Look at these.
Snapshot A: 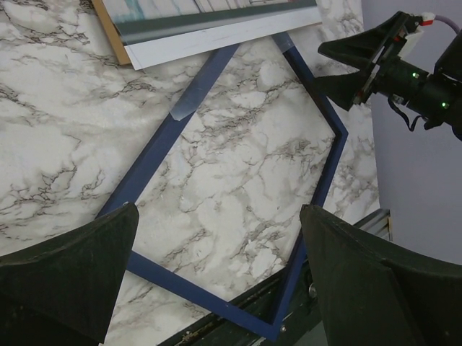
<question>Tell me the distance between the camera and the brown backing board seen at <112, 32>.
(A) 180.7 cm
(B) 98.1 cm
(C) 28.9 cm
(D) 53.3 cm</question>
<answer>C</answer>
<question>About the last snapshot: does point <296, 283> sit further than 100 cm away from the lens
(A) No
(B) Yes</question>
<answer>A</answer>
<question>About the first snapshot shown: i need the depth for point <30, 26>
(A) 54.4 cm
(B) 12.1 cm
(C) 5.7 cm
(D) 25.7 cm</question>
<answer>D</answer>
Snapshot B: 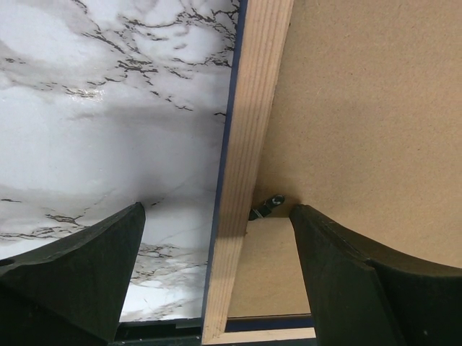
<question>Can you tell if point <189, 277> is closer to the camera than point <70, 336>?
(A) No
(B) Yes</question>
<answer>A</answer>
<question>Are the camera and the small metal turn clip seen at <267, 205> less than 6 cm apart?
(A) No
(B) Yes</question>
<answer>A</answer>
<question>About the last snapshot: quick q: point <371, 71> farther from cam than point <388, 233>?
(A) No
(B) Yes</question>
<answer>A</answer>
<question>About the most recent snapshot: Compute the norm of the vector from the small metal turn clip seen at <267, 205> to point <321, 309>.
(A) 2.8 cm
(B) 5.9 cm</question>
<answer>B</answer>
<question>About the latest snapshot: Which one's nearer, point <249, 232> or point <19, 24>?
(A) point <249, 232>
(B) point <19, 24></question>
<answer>B</answer>
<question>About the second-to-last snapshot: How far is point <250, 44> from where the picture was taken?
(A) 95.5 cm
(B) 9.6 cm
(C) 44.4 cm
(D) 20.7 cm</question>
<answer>C</answer>
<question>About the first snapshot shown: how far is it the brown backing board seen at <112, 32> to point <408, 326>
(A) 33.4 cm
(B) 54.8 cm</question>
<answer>A</answer>
